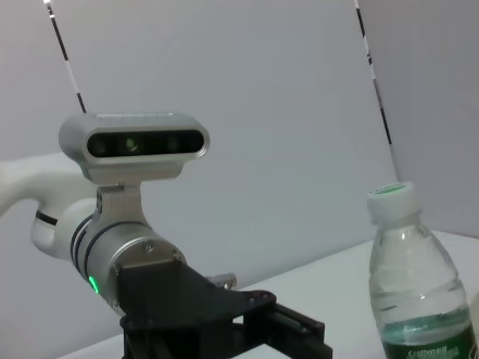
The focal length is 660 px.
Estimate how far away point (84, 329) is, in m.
0.874
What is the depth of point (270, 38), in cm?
90.3
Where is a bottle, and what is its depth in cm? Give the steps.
Location: (415, 287)
Endpoints: (379, 331), (469, 309)
Apparent span = √((469 − 379)² + (331 − 309)²) = 93 px
True span ≈ 5.8 cm
Depth = focal length × true span ÷ apparent span = 660 × 5.8 ÷ 93 = 41.2 cm
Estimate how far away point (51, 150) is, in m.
0.837
